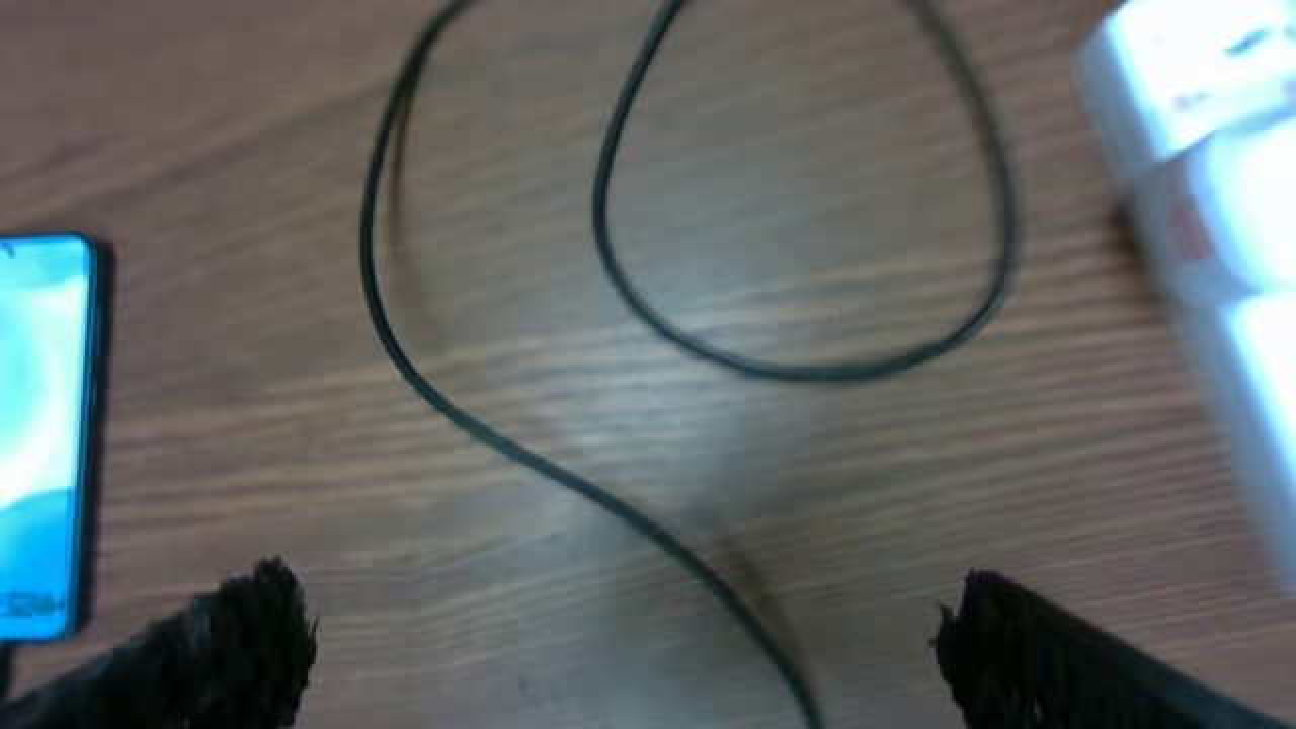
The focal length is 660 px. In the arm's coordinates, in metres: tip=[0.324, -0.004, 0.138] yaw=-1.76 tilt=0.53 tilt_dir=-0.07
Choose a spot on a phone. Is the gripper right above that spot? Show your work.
Phone: pixel (51, 264)
Going straight down, the gripper lands at: (671, 496)
Error right in the image: about -0.248 m
Error up in the image: about 0.087 m
Image right, in the arm's axes = (cos(yaw), sin(yaw)) = (cos(-1.76), sin(-1.76)) = (-0.188, -0.982)
Image up, in the arm's axes = (-sin(yaw), cos(yaw)) = (0.982, -0.188)
Move = error right * image right + error up * image up = -0.248 * (-0.188, -0.982) + 0.087 * (0.982, -0.188) = (0.132, 0.227) m
New position = tip + move = (0.324, -0.004) + (0.132, 0.227) = (0.456, 0.223) m
Distance to move = sqrt(0.132^2 + 0.227^2) = 0.263 m
Lined up (within 0.02 m)? 0.263 >= 0.02, so no
